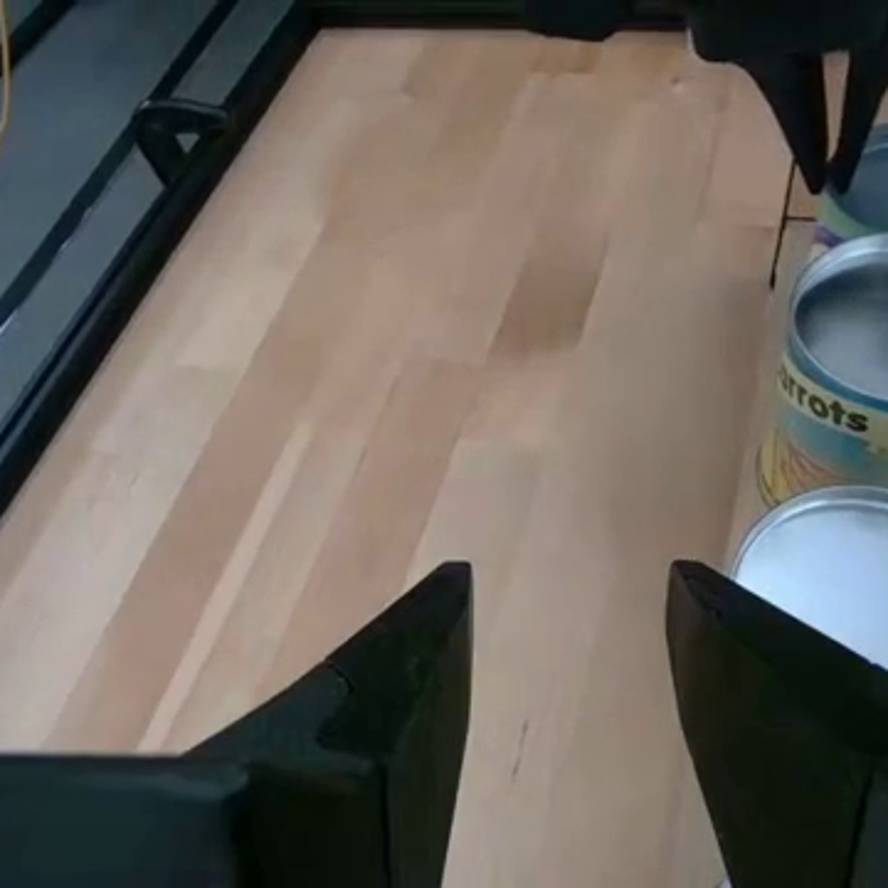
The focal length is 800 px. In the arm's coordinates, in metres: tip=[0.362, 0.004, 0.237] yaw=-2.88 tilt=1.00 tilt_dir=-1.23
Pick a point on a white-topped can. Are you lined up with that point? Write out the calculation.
White-topped can: pixel (881, 593)
Where the gripper would land, going straight down: (605, 881)
Error right in the picture ≈ 0.076 m
Error up in the picture ≈ 0.042 m
Picture right, in the arm's axes = (cos(yaw), sin(yaw)) = (cos(-2.88), sin(-2.88)) = (-0.966, -0.259)
Picture up, in the arm's axes = (-sin(yaw), cos(yaw)) = (0.259, -0.966)
Move = error right × picture right + error up × picture up = 0.076 × (-0.966, -0.259) + 0.042 × (0.259, -0.966) = (-0.063, -0.060) m
Target = tip + move = (0.362, 0.004) + (-0.063, -0.060) = (0.299, -0.056) m
Distance to move = √((-0.063)² + (-0.060)²) = 0.087 m
Lined up (within 0.02 m)? 0.087 ≥ 0.02, so no
